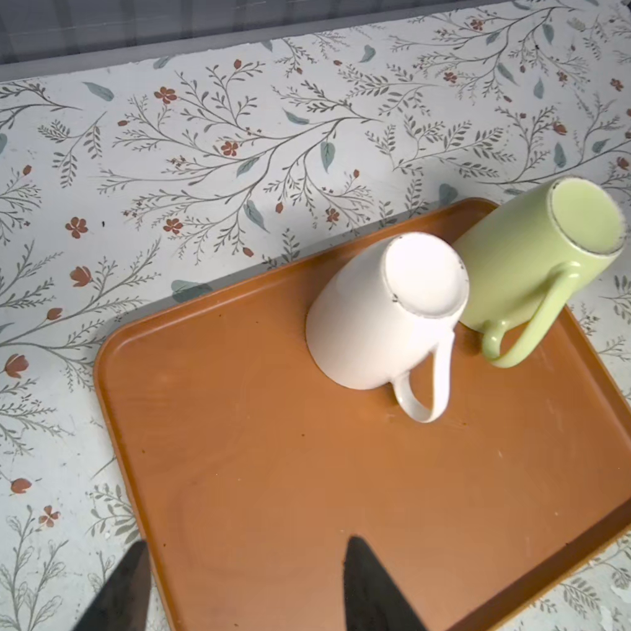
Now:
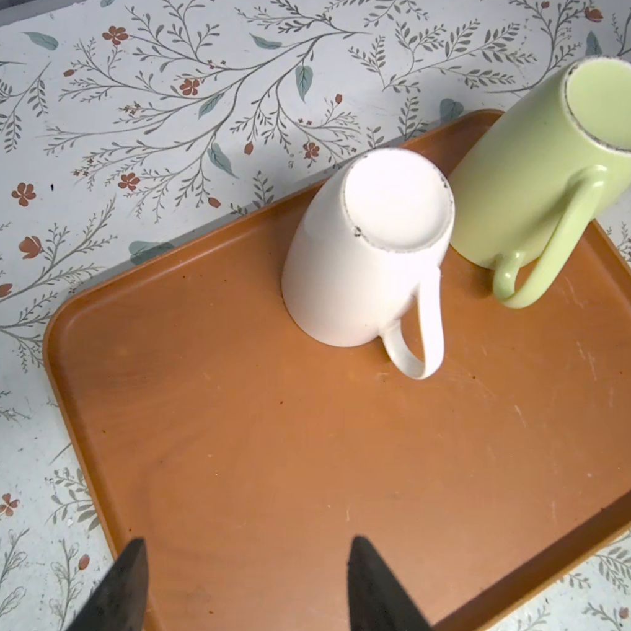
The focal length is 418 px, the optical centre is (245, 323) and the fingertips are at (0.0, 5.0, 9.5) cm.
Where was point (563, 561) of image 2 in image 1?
[535, 588]
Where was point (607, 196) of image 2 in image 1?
[579, 285]
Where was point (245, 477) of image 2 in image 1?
[270, 501]
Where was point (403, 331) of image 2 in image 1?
[411, 380]
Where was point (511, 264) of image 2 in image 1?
[497, 330]
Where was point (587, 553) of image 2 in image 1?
[554, 581]
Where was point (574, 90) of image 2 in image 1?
[557, 201]
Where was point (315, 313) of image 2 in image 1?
[337, 358]
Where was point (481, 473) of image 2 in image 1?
[470, 507]
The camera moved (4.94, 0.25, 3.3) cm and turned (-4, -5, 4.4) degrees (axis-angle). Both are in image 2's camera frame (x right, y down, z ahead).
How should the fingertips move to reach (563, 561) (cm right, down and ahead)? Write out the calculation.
Same point in image 1: (535, 588)
Lens distortion: small
Corrected for the turn = (535, 588) rotated by (4, 5, -4.4) degrees = (599, 541)
Parallax in x = 599 - 563 = 36 px
Pixels from centre = 599 - 245 = 354 px
Depth = (focal length * move right - pixels from centre * move ahead) / parallax = (418 * 4.94 - 354 * 3.3) / 36 = (2064.92 - 1168.2) / 36 = 896.72 / 36 = 24.9 cm
Right of the camera ≈ 19.1 cm
Down from the camera ≈ 13.3 cm
Offset = (right, down, depth) - fingertips = (19.1, 13.3, 24.9) - (0.0, 5.0, 9.5) = (19.1, 8.3, 15.4) cm
Between the fingers? no
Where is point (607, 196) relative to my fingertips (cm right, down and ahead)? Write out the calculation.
Same point in image 1: (579, 285)
Lens distortion: small
Corrected for the turn = (579, 285) rotated by (4, 5, -4.4) degrees = (642, 222)
Parallax in x = 642 - 607 = 35 px
Pixels from centre = 642 - 245 = 397 px
Depth = (focal length * move right - pixels from centre * move ahead) / parallax = (418 * 4.94 - 397 * 3.3) / 35 = (2064.92 - 1310.1) / 35 = 754.82 / 35 = 21.6 cm
Right of the camera ≈ 18.8 cm
Down from the camera ≈ -6.2 cm
Offset = (right, down, depth) - fingertips = (18.8, -6.2, 21.6) - (0.0, 5.0, 9.5) = (18.8, -11.2, 12.1) cm
Between the fingers? no
